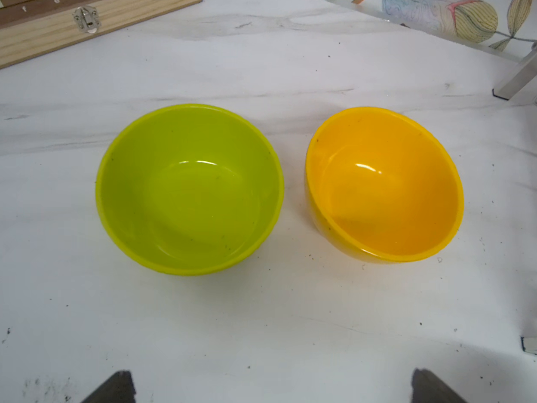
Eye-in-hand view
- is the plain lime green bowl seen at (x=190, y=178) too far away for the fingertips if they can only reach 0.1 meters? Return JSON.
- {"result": true}
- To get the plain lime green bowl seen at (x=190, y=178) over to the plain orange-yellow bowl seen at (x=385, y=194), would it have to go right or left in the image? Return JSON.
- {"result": "right"}
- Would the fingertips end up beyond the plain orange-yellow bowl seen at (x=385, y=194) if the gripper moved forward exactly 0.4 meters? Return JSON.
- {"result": true}
